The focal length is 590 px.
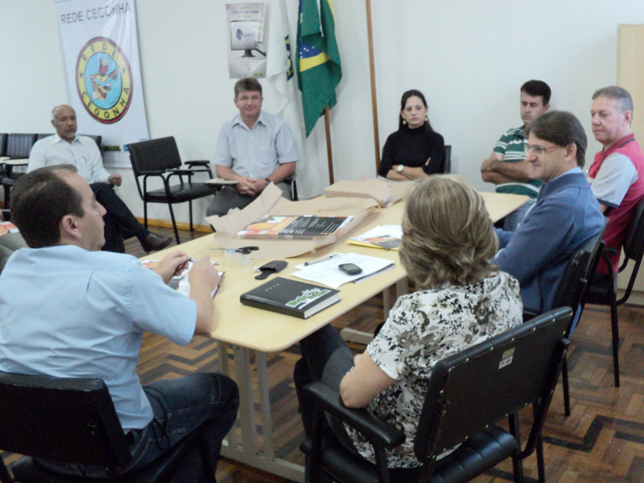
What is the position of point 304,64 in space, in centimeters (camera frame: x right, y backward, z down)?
(-13, -450, -136)

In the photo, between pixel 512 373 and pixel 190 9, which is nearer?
pixel 512 373

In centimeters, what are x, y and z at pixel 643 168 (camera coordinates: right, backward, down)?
(151, -276, -34)

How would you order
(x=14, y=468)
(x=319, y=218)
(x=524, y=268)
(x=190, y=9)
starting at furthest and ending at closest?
(x=190, y=9) → (x=319, y=218) → (x=524, y=268) → (x=14, y=468)

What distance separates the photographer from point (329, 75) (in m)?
4.54

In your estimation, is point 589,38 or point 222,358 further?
point 589,38

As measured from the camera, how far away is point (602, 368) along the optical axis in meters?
2.74

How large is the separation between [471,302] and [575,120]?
1.18 meters

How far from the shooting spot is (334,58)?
442 centimetres

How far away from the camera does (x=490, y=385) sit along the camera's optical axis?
128cm

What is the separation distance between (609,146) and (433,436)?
2.25 metres

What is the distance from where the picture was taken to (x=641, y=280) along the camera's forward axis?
11.0 ft

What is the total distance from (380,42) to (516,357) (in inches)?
140

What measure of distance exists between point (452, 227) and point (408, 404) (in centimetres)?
42

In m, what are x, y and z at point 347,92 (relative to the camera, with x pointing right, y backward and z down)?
(0.20, -4.64, -1.18)

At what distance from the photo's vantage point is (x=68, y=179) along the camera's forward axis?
1.50 metres

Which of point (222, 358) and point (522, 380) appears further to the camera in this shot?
point (222, 358)

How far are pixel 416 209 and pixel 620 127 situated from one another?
2.04 meters

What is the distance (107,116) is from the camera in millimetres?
6152

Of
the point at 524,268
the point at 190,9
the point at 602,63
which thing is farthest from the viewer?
the point at 190,9

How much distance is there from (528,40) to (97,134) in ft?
14.8

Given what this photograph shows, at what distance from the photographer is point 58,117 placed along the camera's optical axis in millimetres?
4637

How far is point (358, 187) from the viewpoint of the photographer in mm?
3037
